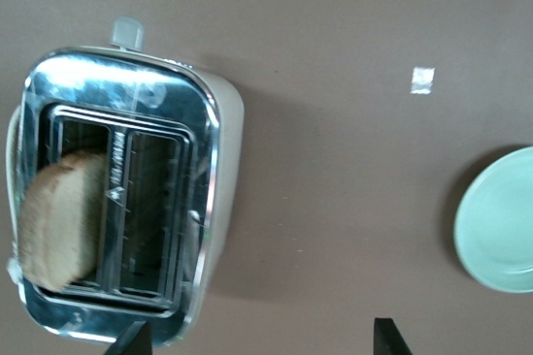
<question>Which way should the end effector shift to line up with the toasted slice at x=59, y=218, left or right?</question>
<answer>Left</answer>
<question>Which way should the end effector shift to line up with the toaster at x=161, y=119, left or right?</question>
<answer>Left</answer>
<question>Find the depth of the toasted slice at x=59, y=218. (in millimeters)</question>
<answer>270mm</answer>
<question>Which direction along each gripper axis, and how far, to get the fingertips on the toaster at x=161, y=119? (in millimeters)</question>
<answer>Left 84mm; up 101mm; forward 123mm</answer>
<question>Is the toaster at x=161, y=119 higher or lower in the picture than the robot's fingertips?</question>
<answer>Higher</answer>
